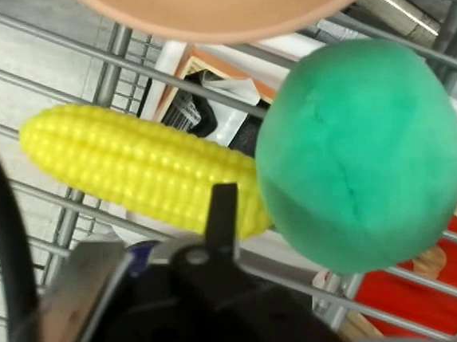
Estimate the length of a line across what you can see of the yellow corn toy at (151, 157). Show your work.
True span ≈ 3.3 cm
Endpoints: (133, 212), (163, 125)
Apparent span = √((163 − 133)² + (212 − 125)²) = 92 px
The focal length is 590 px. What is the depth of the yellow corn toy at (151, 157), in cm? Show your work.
Depth = focal length × true span / apparent span = 590 × 3.3 / 92 = 21.2 cm
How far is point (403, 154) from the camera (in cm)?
16.3
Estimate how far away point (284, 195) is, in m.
0.177
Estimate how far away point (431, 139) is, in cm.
16.6
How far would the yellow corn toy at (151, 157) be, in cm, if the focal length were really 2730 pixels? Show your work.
Depth = focal length × true span / apparent span = 2730 × 3.3 / 92 = 97.9 cm
